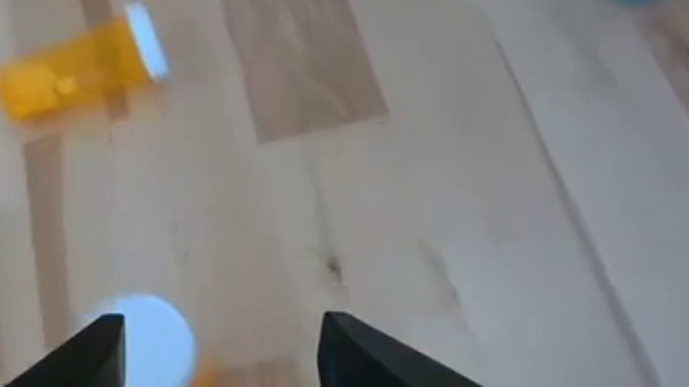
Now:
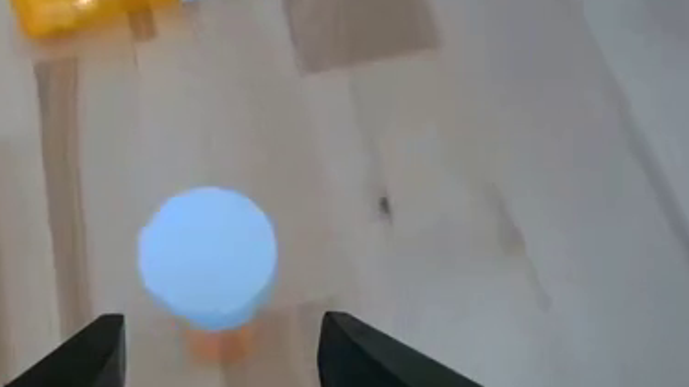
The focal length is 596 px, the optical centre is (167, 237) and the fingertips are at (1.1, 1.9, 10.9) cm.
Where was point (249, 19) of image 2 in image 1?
[213, 96]
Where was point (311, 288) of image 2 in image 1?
[266, 347]
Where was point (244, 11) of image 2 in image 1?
[208, 89]
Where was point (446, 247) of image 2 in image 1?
[389, 304]
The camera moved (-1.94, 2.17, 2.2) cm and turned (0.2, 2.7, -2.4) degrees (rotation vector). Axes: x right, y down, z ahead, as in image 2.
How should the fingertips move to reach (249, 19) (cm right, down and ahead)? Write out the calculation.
Same point in image 1: (213, 96)
Lens distortion: small
With the camera's turn undone = (213, 96) rotated by (-0.2, -2.7, 2.4) degrees = (191, 100)
Shift in y = 100 - 19 = 81 px
Pixels from centre = 100 - 237 = -137 px
Depth = (focal length · move down - pixels from centre · move ahead) / shift = (596 · 2.17 - (-137) · 2.2) / 81 = (1293.32 - (-301.4)) / 81 = 1594.72 / 81 = 19.7 cm
Right of the camera = (x - centre x) · depth / focal length = (249 - 167) · 19.7 / 596 = 2.7 cm
Down from the camera = (y - centre y) · depth / focal length = (19 - 237) · 19.7 / 596 = -7.2 cm
Offset = (right, down, depth) - fingertips = (2.7, -7.2, 19.7) - (1.1, 1.9, 10.9) = (1.6, -9.1, 8.8) cm
Between the fingers? no
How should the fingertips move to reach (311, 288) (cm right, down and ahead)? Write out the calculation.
Same point in image 1: (266, 347)
Lens distortion: small
With the camera's turn undone = (266, 347) rotated by (-0.2, -2.7, 2.4) degrees = (233, 352)
Shift in x = 233 - 311 = -78 px
Pixels from centre = 233 - 167 = 66 px
Depth = (focal length · move right - pixels from centre · move ahead) / shift = (596 · (-1.94) - 66 · 2.2) / (-78) = (-1156.24 - 145.2) / (-78) = -1301.44 / (-78) = 16.7 cm
Right of the camera = (x - centre x) · depth / focal length = (311 - 167) · 16.7 / 596 = 4.0 cm
Down from the camera = (y - centre y) · depth / focal length = (288 - 237) · 16.7 / 596 = 1.4 cm
Offset = (right, down, depth) - fingertips = (4.0, 1.4, 16.7) - (1.1, 1.9, 10.9) = (2.9, -0.5, 5.8) cm
Between the fingers? no
